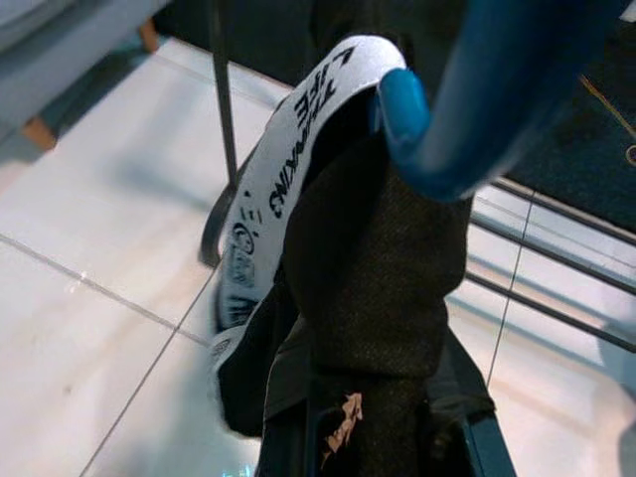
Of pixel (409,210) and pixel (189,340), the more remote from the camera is pixel (189,340).
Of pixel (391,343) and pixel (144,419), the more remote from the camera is pixel (144,419).
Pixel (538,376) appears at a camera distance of 70.0 cm.
